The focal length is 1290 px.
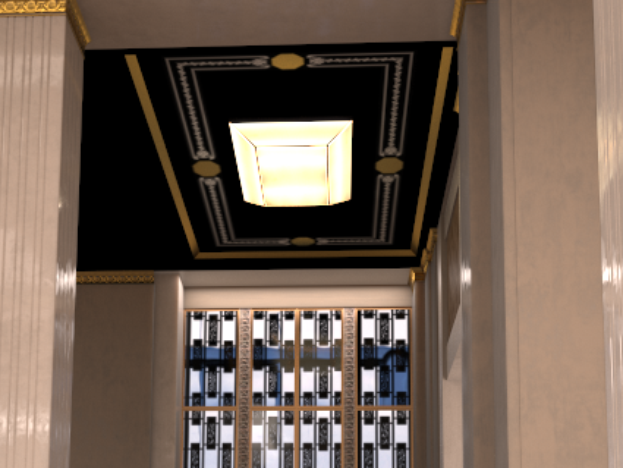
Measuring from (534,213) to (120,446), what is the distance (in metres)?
8.43

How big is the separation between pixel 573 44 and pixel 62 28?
379cm

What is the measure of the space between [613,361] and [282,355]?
12.7 meters

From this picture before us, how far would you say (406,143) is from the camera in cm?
1325

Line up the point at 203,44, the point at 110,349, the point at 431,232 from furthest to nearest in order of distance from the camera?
the point at 110,349, the point at 431,232, the point at 203,44

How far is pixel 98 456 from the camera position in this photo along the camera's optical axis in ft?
51.7

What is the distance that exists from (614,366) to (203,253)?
1235cm

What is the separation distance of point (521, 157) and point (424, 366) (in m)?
7.43

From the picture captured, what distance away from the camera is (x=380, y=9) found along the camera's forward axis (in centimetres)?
1051

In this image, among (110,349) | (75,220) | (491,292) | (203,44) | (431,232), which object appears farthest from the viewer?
(110,349)

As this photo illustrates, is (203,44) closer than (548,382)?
No

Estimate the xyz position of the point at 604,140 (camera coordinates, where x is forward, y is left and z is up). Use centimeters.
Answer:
(450, -97, 30)

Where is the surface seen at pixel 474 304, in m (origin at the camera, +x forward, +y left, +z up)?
(9.33, -1.16, -0.51)

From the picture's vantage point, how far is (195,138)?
43.0 feet

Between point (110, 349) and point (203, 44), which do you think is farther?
point (110, 349)

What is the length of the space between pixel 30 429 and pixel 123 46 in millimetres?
3492

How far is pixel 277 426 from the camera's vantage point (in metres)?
16.5

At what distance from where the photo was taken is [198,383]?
1672 cm

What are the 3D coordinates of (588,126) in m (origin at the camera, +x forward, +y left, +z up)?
(8.98, -1.84, 0.68)

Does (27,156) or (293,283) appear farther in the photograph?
(293,283)

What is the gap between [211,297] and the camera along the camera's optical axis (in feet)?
56.0

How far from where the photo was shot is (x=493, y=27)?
9640 millimetres

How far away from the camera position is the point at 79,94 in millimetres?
10619
